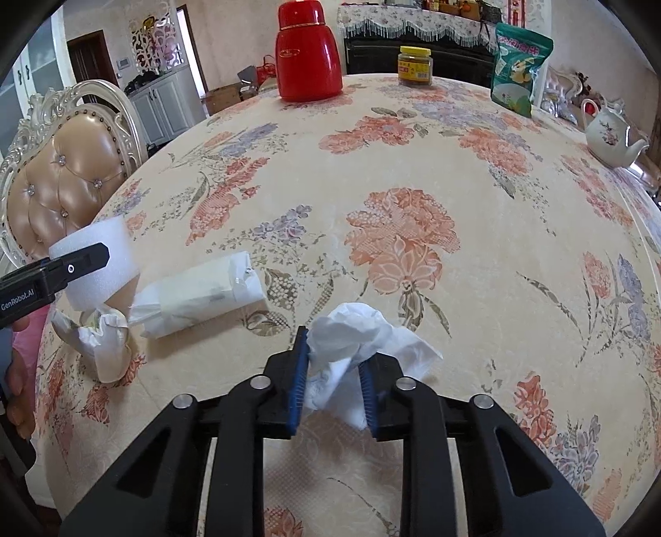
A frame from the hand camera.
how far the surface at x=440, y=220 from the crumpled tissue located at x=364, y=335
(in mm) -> 137
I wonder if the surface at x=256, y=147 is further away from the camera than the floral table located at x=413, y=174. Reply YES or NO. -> YES
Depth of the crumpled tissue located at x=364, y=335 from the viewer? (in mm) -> 106
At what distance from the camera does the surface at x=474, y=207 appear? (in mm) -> 204
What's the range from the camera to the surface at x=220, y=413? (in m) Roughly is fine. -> 0.07
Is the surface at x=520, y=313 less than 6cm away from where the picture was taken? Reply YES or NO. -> NO
